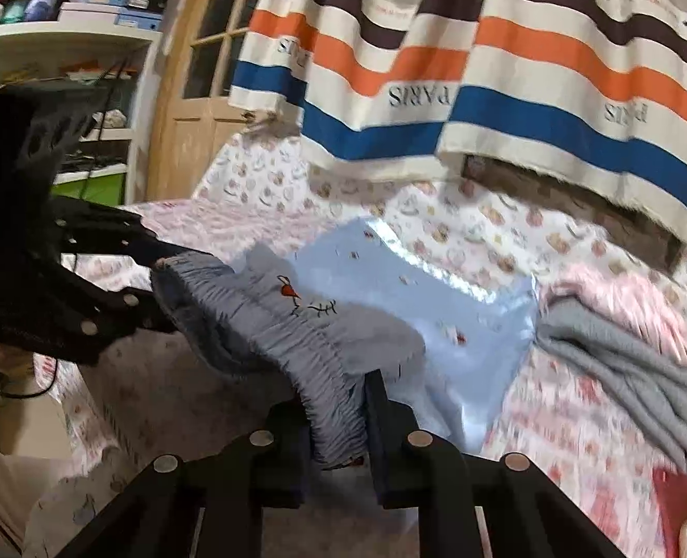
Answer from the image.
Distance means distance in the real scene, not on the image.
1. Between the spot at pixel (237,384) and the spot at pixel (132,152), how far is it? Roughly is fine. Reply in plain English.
Straight-line distance, the spot at pixel (132,152) to the spot at pixel (237,384): 136 centimeters.
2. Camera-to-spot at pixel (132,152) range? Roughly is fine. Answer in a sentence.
Measured from the camera, the spot at pixel (132,152) is 107 centimeters away.
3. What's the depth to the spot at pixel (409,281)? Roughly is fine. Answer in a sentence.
Looking through the camera, the spot at pixel (409,281) is about 39 centimeters away.
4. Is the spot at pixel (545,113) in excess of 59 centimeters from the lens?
no
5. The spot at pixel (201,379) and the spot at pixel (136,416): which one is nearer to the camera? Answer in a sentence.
In this photo, of the spot at pixel (201,379) and the spot at pixel (136,416), the one closer to the camera is the spot at pixel (136,416).
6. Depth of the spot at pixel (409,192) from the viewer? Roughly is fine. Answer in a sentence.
The spot at pixel (409,192) lies at roughly 56 centimeters from the camera.
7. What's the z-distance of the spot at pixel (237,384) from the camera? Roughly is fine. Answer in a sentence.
The range from the camera to the spot at pixel (237,384) is 18 centimeters.
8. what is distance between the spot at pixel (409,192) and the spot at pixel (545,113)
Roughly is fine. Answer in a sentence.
The vector from the spot at pixel (409,192) to the spot at pixel (545,113) has a length of 29 centimeters.
